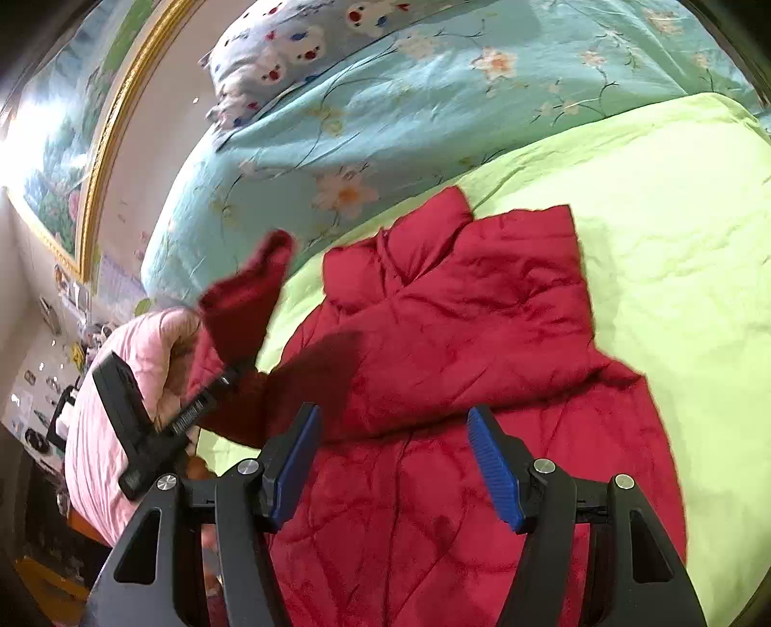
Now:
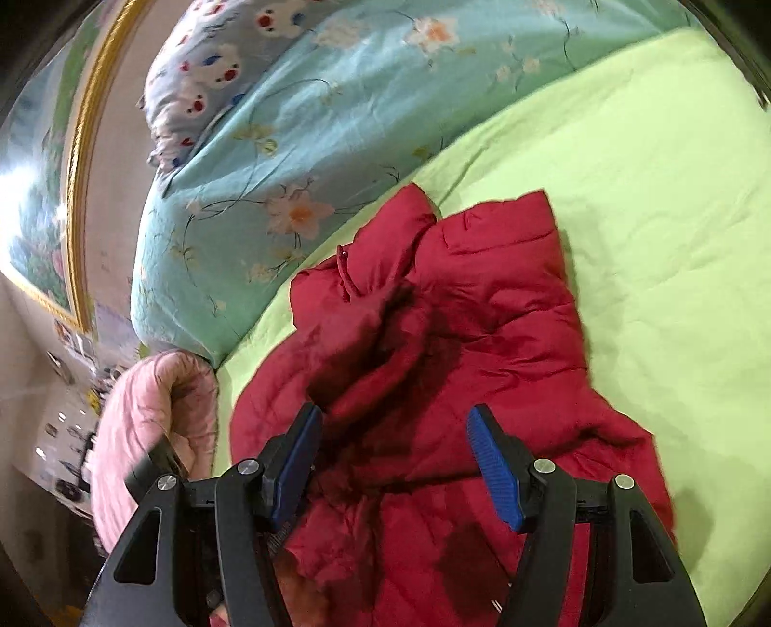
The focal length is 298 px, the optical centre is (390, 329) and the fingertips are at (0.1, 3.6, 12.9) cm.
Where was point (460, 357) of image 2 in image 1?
[488, 320]
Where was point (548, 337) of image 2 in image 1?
[564, 309]
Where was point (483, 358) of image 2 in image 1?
[507, 322]
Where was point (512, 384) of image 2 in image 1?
[532, 340]
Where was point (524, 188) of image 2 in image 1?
[552, 203]
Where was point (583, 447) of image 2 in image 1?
[588, 390]
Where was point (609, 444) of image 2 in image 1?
[610, 387]
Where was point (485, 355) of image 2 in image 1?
[509, 320]
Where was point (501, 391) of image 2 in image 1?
[522, 345]
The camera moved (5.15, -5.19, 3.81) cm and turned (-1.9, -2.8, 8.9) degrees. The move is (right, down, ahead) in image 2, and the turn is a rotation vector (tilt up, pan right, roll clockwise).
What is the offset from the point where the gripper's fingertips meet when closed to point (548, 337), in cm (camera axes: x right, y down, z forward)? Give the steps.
Same point in image 1: (564, 309)
Lens distortion: too large to triangulate
Depth ≈ 15.6 cm
Right of the camera ≈ 9.2 cm
Down from the camera ≈ 0.4 cm
Offset = (right, down, depth) − fingertips = (9.2, 0.4, 15.6) − (0.1, 3.6, 12.9) = (9.1, -3.2, 2.7) cm
Would the fingertips close on that exact spot? no
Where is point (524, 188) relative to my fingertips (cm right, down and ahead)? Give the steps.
Same point in image 1: (552, 203)
Lens distortion: too large to triangulate
Depth ≈ 25.9 cm
Right of the camera ≈ 13.7 cm
Down from the camera ≈ -14.5 cm
Offset = (right, down, depth) − fingertips = (13.7, -14.5, 25.9) − (0.1, 3.6, 12.9) = (13.6, -18.1, 13.0) cm
Would the fingertips close on that exact spot? no
